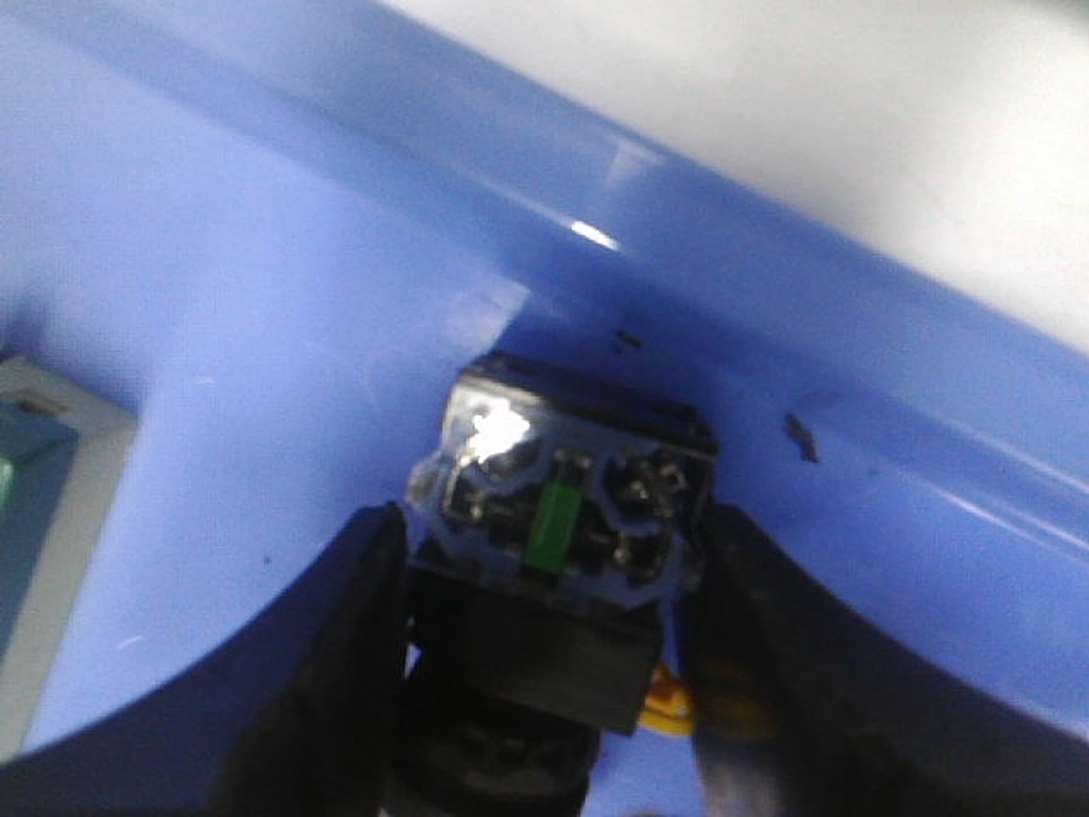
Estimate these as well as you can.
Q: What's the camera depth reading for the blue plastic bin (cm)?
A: 13.7 centimetres.
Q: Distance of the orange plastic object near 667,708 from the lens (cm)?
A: About 12.1 centimetres from the camera.
